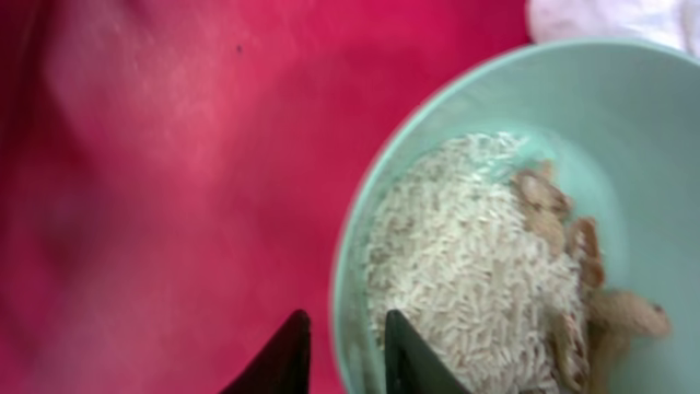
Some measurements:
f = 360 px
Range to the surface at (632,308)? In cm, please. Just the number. 11.6
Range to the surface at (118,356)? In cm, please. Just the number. 11.9
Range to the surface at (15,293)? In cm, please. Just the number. 11.4
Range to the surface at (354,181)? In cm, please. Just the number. 12.3
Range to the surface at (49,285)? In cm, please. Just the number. 11.5
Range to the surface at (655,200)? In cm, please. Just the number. 11.3
